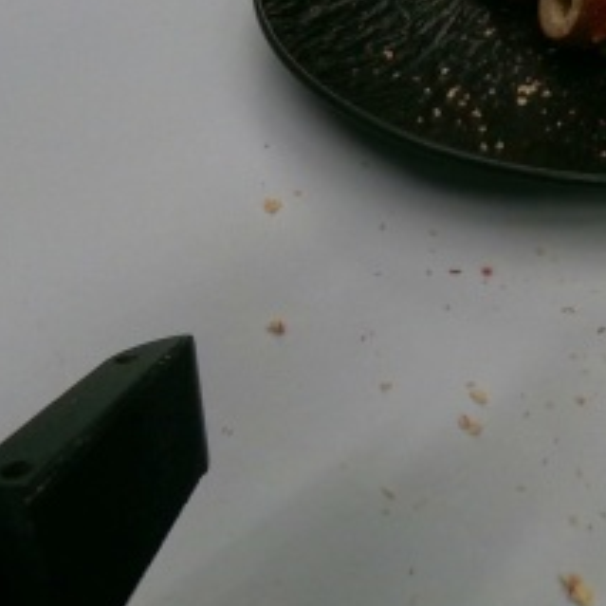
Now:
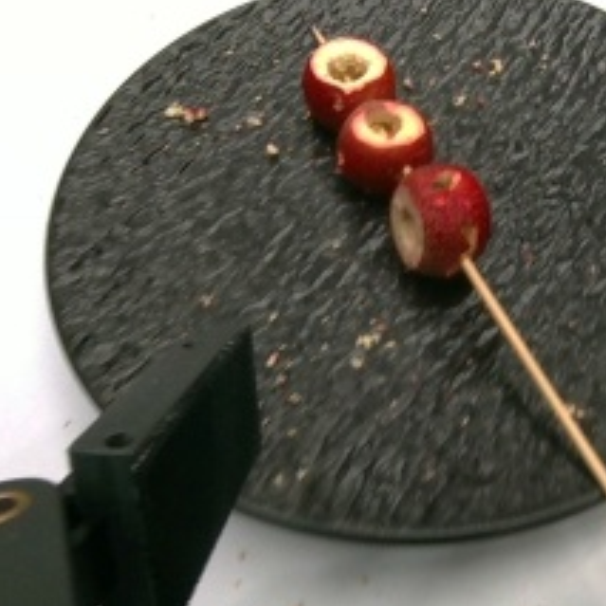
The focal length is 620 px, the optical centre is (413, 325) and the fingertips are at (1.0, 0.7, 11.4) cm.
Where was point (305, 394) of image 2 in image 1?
[484, 114]
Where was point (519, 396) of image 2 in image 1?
out of view
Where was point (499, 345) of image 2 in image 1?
out of view
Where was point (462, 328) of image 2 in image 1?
[605, 87]
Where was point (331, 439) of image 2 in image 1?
[514, 137]
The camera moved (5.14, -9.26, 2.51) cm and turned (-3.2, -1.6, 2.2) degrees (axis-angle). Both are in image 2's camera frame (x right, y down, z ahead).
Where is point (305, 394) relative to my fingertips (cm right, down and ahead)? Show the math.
Match in image 1: (484, 114)
Lens distortion: small
Corrected for the turn = (484, 114) rotated by (3.2, 1.6, -2.2) degrees = (494, 71)
Disparity in y = 71 - 394 = -323 px
Pixels from centre = 71 - 325 = -254 px
Depth = (focal length * move down - pixels from centre * move ahead) / disparity = (620 * (-9.26) - (-254) * 2.51) / (-323) = (-5741.2 - (-637.54)) / (-323) = -5103.66 / (-323) = 15.8 cm
Right of the camera = (x - centre x) * depth / focal length = (305 - 413) * 15.8 / 620 = -2.8 cm
Down from the camera = (y - centre y) * depth / focal length = (394 - 325) * 15.8 / 620 = 1.8 cm
From the fingertips = (right, down, depth) - fingertips = (-2.8, 1.8, 15.8) - (1.0, 0.7, 11.4) = (-3.8, 1.1, 4.4) cm
Between the fingers? no
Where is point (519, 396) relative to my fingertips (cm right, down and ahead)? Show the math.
Match in image 1: out of view, so can't triangulate
Depth by eye ≈ 15.6 cm
Right of the camera = (x - centre x) * depth / focal length = (519 - 413) * 15.6 / 620 = 2.7 cm
Down from the camera = (y - centre y) * depth / focal length = (396 - 325) * 15.6 / 620 = 1.8 cm
From the fingertips = (right, down, depth) - fingertips = (2.7, 1.8, 15.6) - (1.0, 0.7, 11.4) = (1.7, 1.1, 4.2) cm
Between the fingers? no
